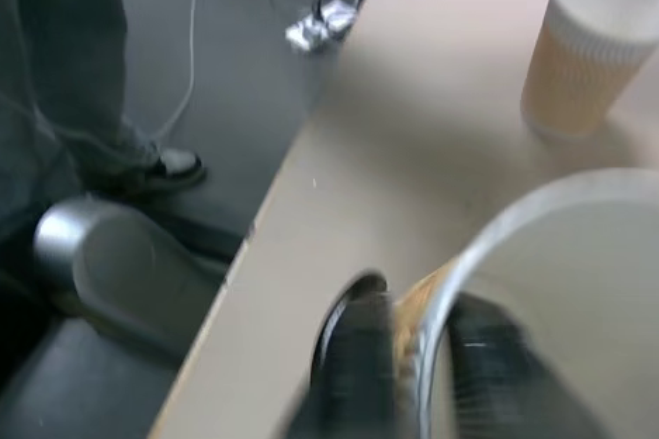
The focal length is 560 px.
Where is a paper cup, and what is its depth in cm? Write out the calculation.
Position in the image: (611, 14)
Edge pixels: (546, 15), (628, 80)
Span in pixels = sqrt((628 - 546)^2 + (80 - 15)^2) = 105 px
True span: about 6.1 cm
Distance = focal length * true span / span in pixels = 560 * 6.1 / 105 = 32.5 cm
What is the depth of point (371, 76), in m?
0.38
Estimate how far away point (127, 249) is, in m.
0.42
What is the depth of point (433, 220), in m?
0.31
